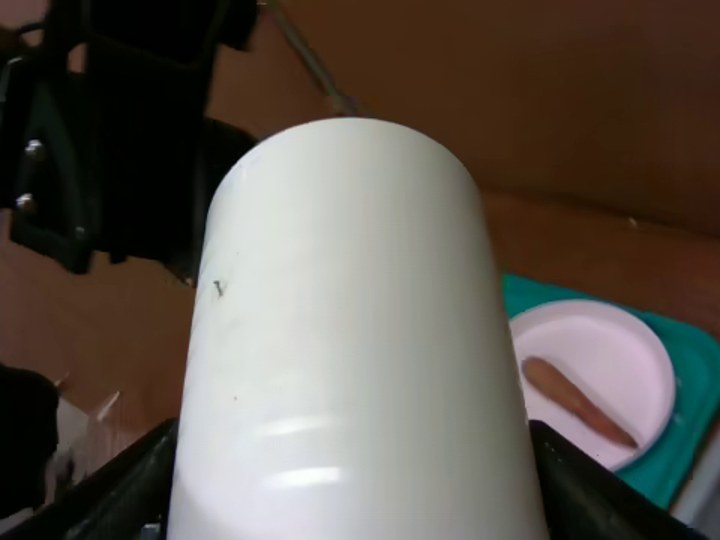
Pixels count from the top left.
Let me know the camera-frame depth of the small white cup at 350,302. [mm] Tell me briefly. 76 mm.
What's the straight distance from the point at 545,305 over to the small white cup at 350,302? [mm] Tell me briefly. Around 501 mm, point to point.
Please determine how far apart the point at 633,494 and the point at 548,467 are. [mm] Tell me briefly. That's roughly 15 mm.
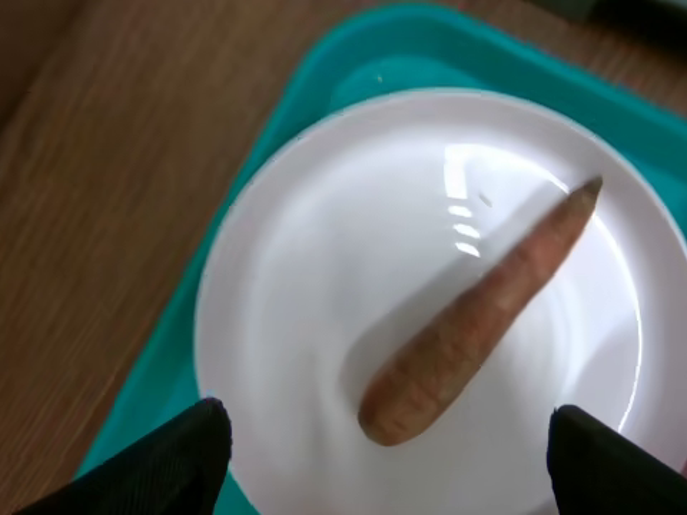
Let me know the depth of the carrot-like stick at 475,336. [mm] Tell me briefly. 157 mm.
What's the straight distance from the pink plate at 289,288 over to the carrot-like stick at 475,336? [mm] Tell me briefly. Around 81 mm, point to point.
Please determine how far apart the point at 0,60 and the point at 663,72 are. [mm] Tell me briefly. That's roughly 286 mm.
